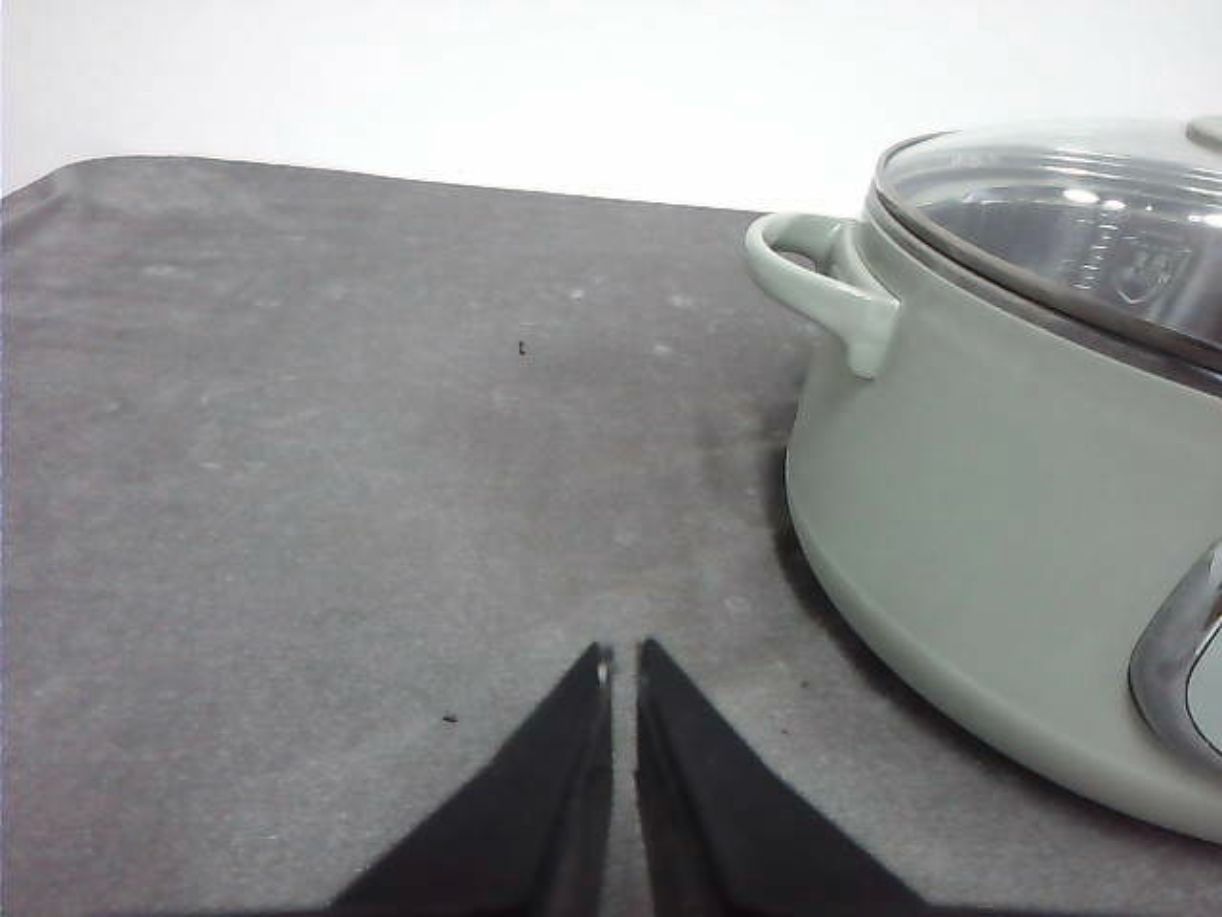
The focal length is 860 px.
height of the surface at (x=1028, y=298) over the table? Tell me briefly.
Relative to the table, the height of the surface at (x=1028, y=298) is 13.9 centimetres.

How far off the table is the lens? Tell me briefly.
The camera is 21.0 centimetres above the table.

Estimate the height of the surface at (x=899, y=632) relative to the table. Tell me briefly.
Relative to the table, the height of the surface at (x=899, y=632) is 3.6 centimetres.

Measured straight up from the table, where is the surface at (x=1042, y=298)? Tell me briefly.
Relative to the table, the height of the surface at (x=1042, y=298) is 14.1 centimetres.

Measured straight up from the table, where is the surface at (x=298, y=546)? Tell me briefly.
The surface at (x=298, y=546) is 0.0 centimetres above the table.

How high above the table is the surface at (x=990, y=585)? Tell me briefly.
Relative to the table, the height of the surface at (x=990, y=585) is 6.9 centimetres.

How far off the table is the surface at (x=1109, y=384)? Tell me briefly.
Relative to the table, the height of the surface at (x=1109, y=384) is 13.0 centimetres.

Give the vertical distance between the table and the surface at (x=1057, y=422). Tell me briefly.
The surface at (x=1057, y=422) is 11.7 centimetres above the table.

